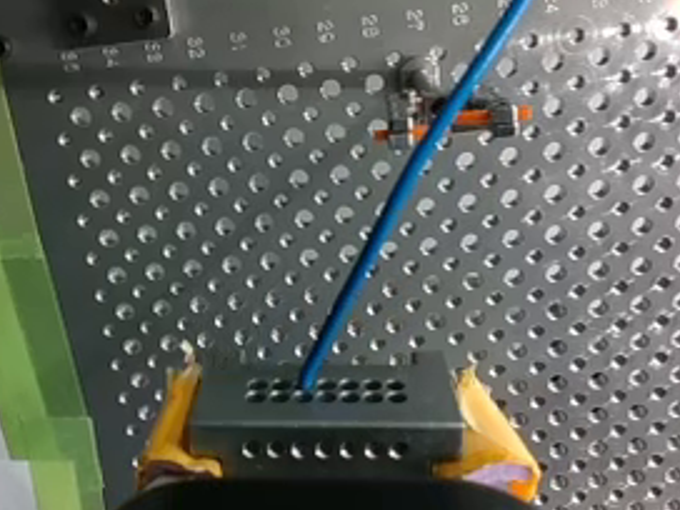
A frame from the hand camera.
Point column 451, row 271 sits 377 mm from the camera.
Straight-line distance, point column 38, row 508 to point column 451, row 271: 274 mm.
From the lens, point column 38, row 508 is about 427 mm away.
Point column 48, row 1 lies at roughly 344 mm from the camera.
